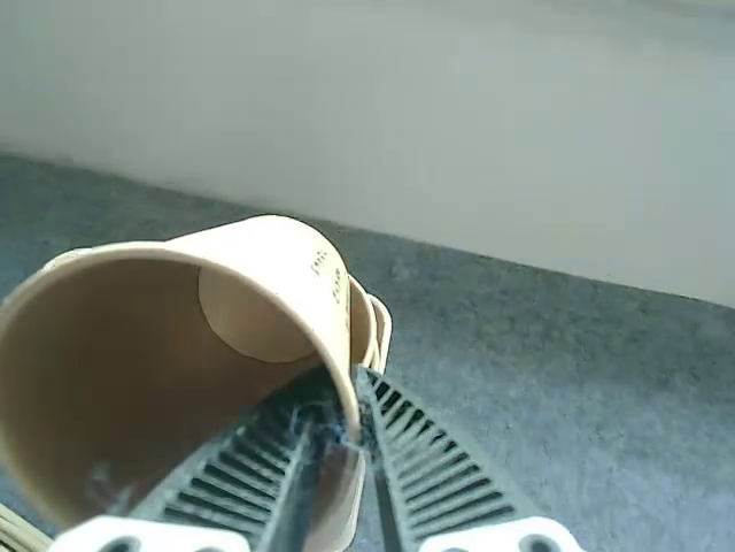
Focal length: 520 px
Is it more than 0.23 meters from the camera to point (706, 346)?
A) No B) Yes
B)
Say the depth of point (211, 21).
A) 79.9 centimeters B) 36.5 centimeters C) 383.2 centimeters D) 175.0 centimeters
B)
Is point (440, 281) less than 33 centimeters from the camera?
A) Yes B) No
B)
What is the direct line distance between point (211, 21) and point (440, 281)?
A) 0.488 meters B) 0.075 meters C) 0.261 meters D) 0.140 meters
C)
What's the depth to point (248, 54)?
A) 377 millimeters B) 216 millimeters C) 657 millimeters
A)
